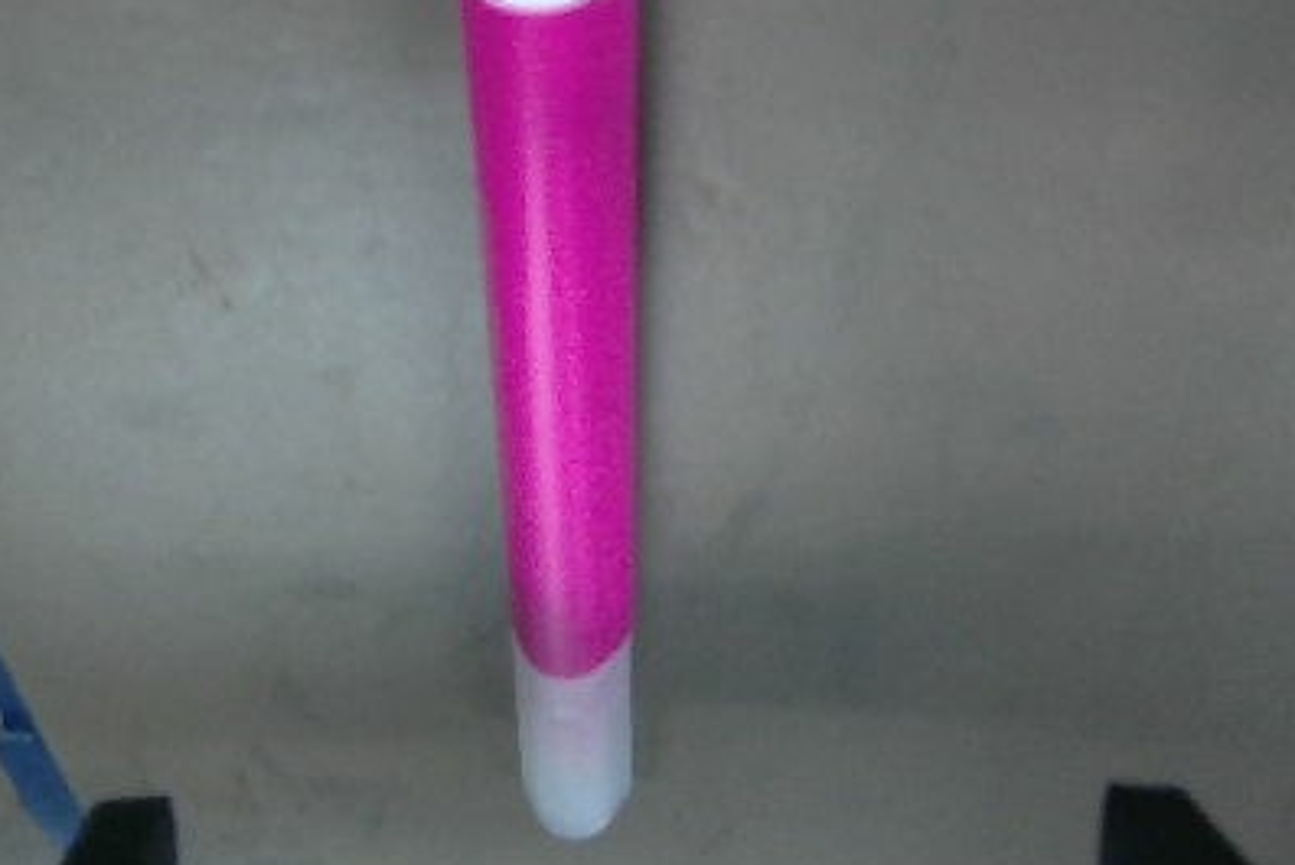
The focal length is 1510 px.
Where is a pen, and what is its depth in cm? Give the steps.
Pixel: (562, 416)
Edges: (494, 364), (638, 356)
Span in the image = sqrt((638 - 494)**2 + (364 - 356)**2) = 144 px
Actual span ~ 1.5 cm
Distance from the camera = focal length * actual span / span in the image = 1510 * 1.5 / 144 = 15.7 cm
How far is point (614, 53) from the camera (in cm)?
13.4
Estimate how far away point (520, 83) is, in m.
0.134
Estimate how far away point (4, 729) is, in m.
0.235
